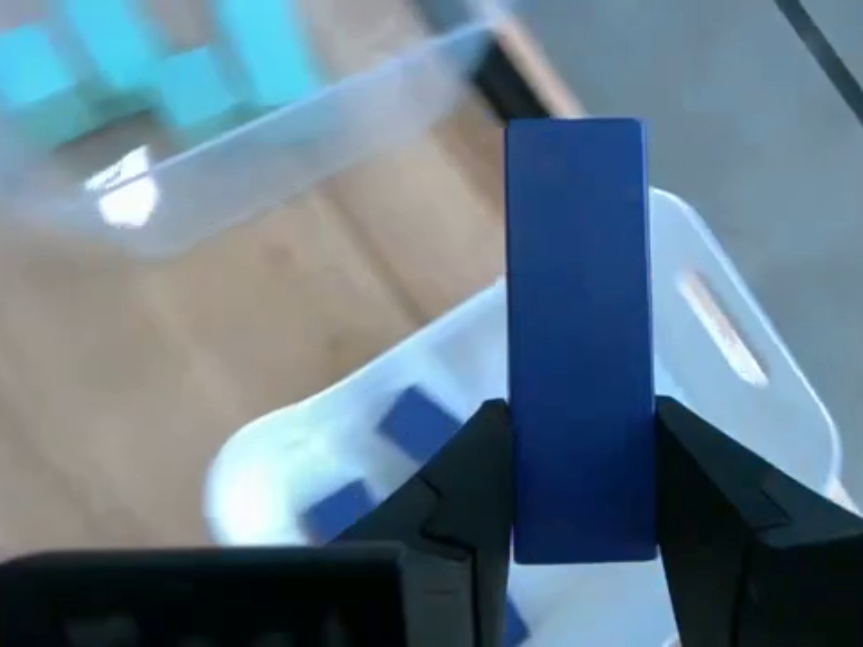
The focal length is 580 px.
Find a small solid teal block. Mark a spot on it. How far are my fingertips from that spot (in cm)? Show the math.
Where the fingertips would meet: at (577, 423), depth ≈ 10.9 cm
Small solid teal block: at (271, 63), depth ≈ 23.7 cm
Ahead = object depth - fingertip depth = 23.7 - 10.9 = 12.8 cm
Right of the fingertips ≈ -11.3 cm
Down from the fingertips ≈ -12.5 cm
Distance = sqrt(ahead^2 + right^2 + down^2) = sqrt(12.8^2 + (-11.3)^2 + (-12.5)^2) = 21.2 cm
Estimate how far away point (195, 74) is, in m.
0.23
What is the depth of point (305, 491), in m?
0.24
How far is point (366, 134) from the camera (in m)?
0.25
